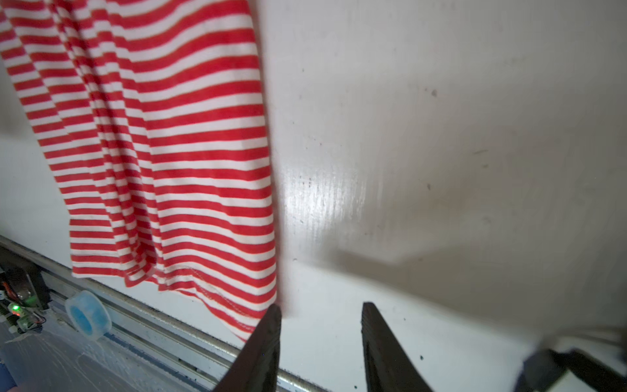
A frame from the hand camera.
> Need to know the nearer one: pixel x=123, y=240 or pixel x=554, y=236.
pixel x=554, y=236
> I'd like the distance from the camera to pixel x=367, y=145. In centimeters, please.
9.5 centimeters
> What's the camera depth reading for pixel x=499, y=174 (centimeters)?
8.2 centimeters
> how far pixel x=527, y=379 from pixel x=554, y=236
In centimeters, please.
6.2 centimeters
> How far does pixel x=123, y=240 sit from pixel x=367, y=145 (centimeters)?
17.6 centimeters
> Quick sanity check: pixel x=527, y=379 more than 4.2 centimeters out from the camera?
yes
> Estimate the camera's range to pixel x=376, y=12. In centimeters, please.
8.0 centimeters
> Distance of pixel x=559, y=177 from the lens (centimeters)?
7.7 centimeters
